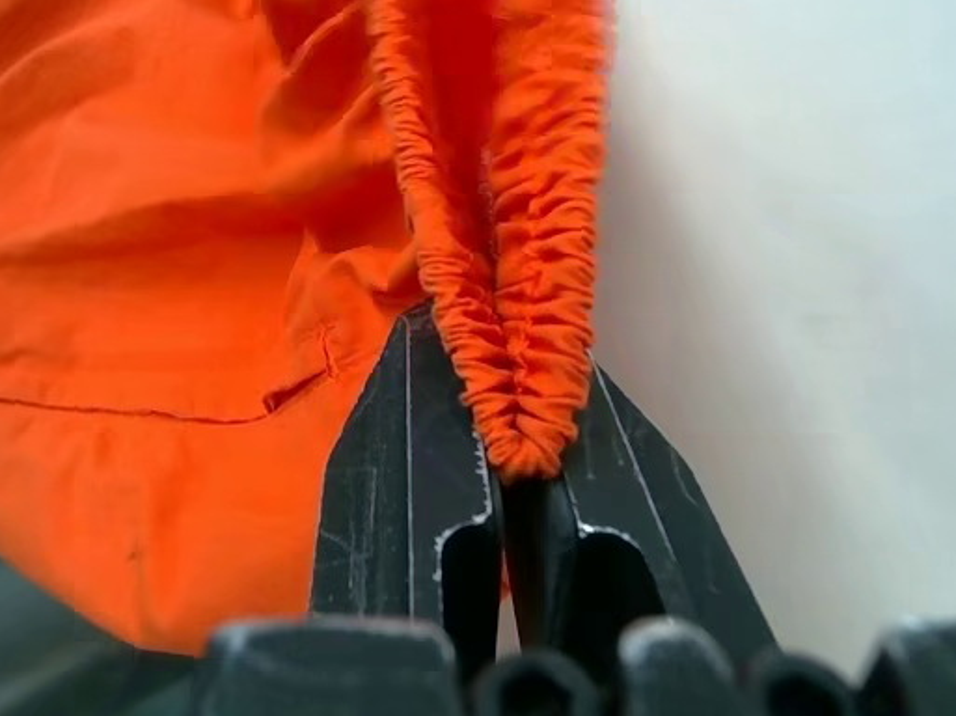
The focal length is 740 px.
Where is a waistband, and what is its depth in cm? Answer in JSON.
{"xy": [515, 379], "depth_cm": 6.8}
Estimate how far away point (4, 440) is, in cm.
15.6
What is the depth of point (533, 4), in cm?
7.4
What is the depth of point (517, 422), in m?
0.07
